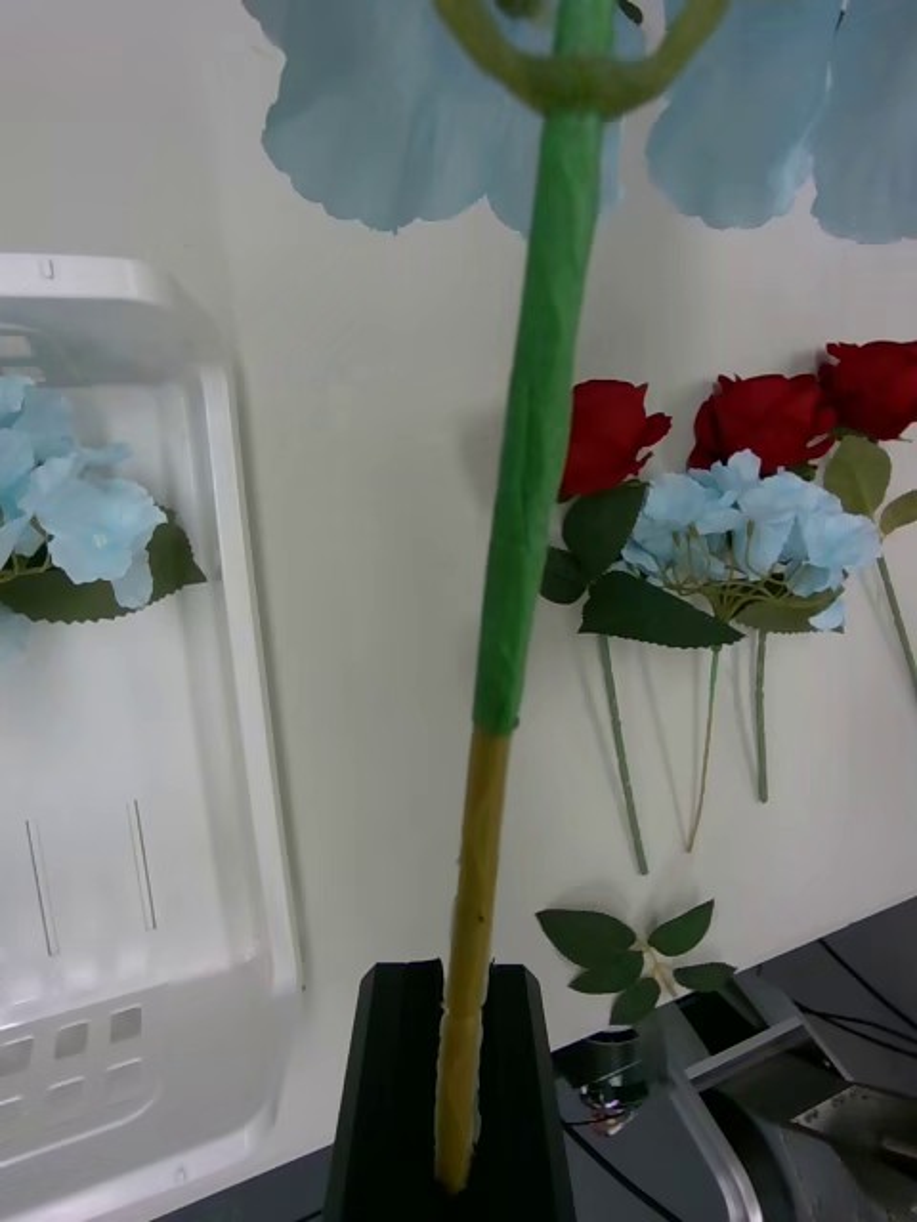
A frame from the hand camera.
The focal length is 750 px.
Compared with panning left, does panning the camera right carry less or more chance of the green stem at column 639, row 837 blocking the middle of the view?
more

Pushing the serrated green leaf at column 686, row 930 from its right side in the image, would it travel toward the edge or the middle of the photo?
the middle

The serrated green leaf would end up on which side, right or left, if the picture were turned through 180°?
left

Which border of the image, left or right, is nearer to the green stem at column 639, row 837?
right

